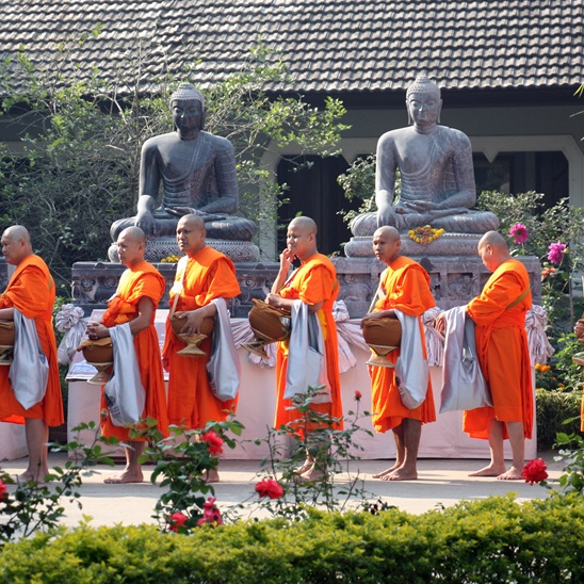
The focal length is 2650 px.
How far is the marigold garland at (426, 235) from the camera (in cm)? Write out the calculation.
Opposite edges: (411, 240), (443, 228)
Physical size ≈ 24.7 cm
Apparent size = √((443 − 411)² + (240 − 228)²) = 34 px
Depth = focal length × physical size / apparent size = 2650 × 24.7 / 34 = 1925.1 cm
